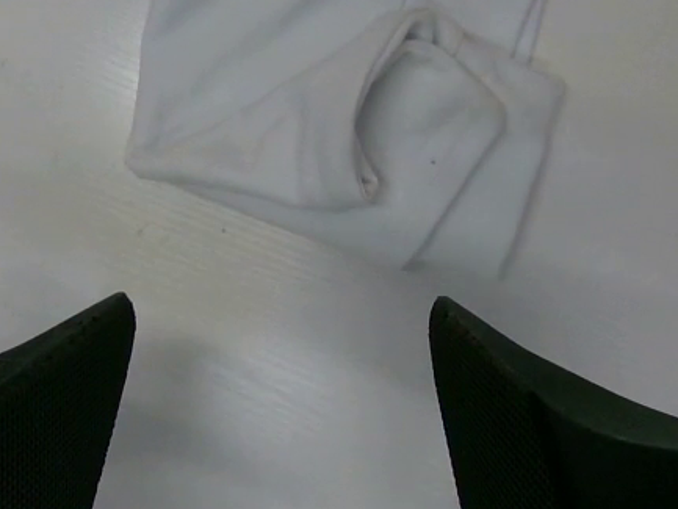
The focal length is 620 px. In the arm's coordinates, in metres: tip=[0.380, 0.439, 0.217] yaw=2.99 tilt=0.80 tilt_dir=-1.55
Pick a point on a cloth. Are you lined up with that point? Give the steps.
Cloth: at (340, 88)
Where the gripper would land, going straight down: (353, 237)
Offset right in the picture ≈ -0.003 m
Offset up in the picture ≈ 0.071 m
Picture right, in the arm's axes = (cos(yaw), sin(yaw)) = (cos(2.99), sin(2.99)) = (-0.989, 0.151)
Picture up, in the arm's axes = (-sin(yaw), cos(yaw)) = (-0.151, -0.989)
Move = offset right × picture right + offset up × picture up = -0.003 × (-0.989, 0.151) + 0.071 × (-0.151, -0.989) = (-0.008, -0.071) m
Target = tip + move = (0.380, 0.439) + (-0.008, -0.071) = (0.372, 0.368) m
Distance to move = √((-0.008)² + (-0.071)²) = 0.071 m
Lined up (within 0.02 m)? 0.071 ≥ 0.02, so no
